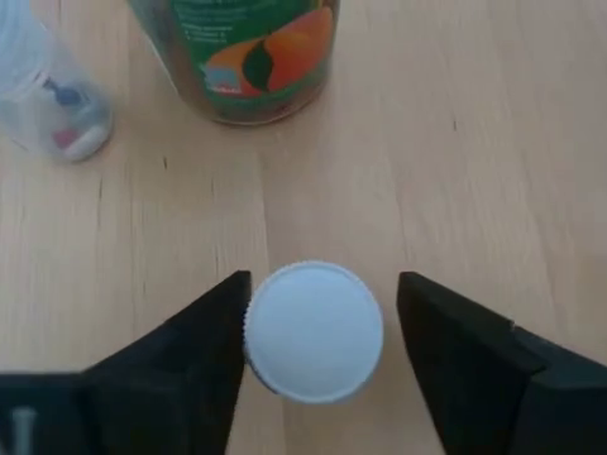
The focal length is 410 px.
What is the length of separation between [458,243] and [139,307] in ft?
0.35

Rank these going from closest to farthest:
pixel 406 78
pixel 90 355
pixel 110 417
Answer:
pixel 110 417 → pixel 90 355 → pixel 406 78

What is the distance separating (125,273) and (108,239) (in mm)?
14

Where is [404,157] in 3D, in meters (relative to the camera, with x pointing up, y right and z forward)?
(0.025, 0.035, 0.145)

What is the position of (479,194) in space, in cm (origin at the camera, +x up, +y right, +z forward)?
(1.1, 6.1, 14.2)

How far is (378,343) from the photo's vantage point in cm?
7.5

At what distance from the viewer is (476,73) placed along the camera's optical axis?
5.98 inches

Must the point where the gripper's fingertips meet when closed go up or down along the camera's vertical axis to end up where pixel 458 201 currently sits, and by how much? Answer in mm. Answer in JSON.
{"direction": "up", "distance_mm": 28}

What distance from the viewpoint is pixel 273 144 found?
0.15 meters

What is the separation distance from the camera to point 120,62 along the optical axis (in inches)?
6.00

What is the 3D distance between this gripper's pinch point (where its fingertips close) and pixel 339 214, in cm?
4.0

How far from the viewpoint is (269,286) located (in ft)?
0.25

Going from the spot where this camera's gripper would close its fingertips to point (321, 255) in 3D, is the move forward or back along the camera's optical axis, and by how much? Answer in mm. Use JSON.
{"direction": "forward", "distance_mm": 29}

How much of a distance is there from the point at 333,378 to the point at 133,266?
0.296 feet

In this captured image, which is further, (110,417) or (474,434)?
(474,434)

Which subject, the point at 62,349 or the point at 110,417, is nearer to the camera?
the point at 110,417

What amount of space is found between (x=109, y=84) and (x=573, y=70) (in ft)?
0.56

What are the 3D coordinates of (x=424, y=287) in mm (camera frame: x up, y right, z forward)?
(-14, 28, 97)

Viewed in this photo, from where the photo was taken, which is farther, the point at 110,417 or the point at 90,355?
the point at 90,355

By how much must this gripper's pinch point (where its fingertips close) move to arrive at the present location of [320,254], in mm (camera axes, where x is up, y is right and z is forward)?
(10, -2, 29)

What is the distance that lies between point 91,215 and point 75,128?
0.097ft

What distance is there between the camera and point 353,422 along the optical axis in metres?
0.13

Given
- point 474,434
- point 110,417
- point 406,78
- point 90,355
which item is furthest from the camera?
point 406,78

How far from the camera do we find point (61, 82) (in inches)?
4.71

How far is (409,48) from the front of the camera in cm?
15.4

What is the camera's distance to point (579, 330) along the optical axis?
13.2 cm

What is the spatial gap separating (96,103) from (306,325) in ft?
0.37
